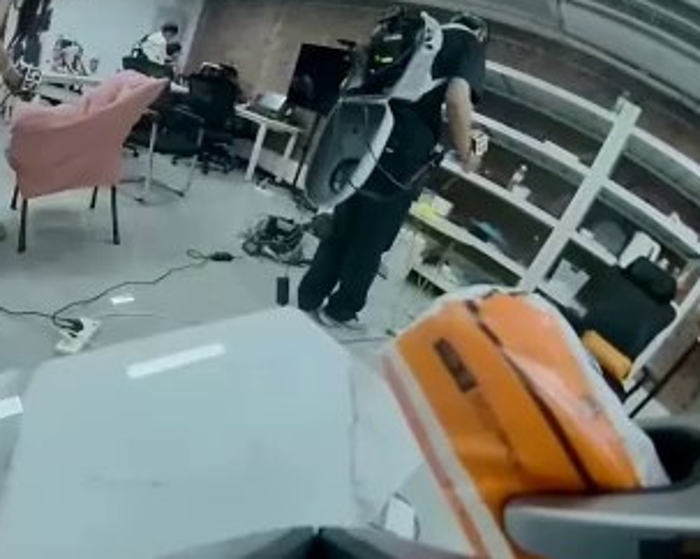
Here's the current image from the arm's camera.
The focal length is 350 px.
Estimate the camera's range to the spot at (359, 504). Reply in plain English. Roughly 0.45 metres.
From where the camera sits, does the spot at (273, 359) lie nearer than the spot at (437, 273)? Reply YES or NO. YES
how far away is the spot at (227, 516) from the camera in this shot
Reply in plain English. The spot at (227, 516) sits about 0.35 metres away.
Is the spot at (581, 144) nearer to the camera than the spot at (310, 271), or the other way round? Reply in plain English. Closer: the spot at (310, 271)
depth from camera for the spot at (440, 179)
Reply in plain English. Roughly 3.13 metres from the viewpoint.
